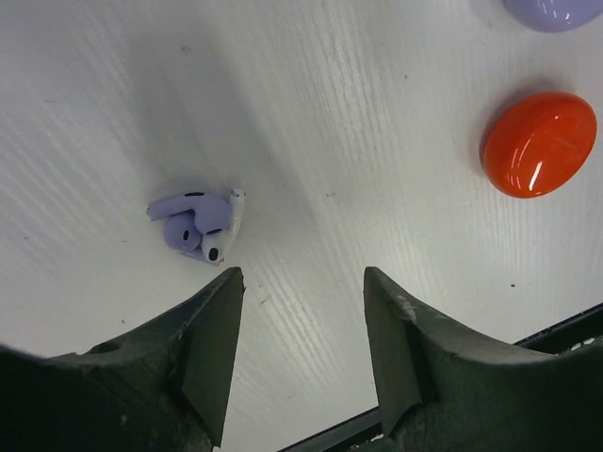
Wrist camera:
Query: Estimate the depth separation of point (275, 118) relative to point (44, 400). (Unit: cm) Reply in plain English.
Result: The camera's distance to point (275, 118) is greater than its distance to point (44, 400) by 10.1 cm.
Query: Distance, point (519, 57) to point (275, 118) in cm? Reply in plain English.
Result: Straight-line distance, point (519, 57) to point (275, 118): 10.6 cm.
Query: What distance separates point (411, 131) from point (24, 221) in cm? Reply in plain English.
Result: A string stretched from point (411, 131) to point (24, 221) would measure 15.9 cm.
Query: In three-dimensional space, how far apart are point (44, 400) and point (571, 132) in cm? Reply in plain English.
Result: The distance from point (44, 400) to point (571, 132) is 19.3 cm.
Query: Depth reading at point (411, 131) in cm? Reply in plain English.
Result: Seen from the camera, point (411, 131) lies at a depth of 15.9 cm.
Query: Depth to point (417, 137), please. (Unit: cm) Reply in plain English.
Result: The picture puts point (417, 137) at a depth of 16.1 cm.
